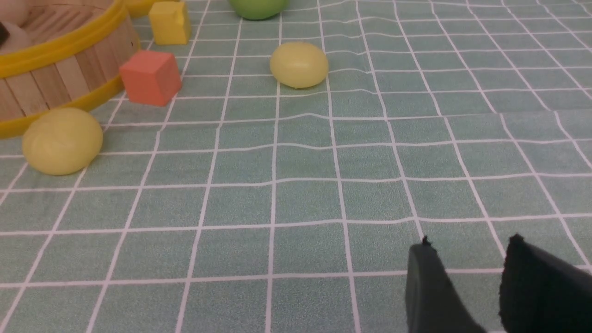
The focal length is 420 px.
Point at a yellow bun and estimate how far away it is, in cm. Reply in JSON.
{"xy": [62, 138], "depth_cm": 32.4}
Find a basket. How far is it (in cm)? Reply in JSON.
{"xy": [60, 74], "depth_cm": 37.4}
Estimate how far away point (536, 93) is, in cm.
39.6
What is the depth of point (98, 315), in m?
0.241
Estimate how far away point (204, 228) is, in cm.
27.9
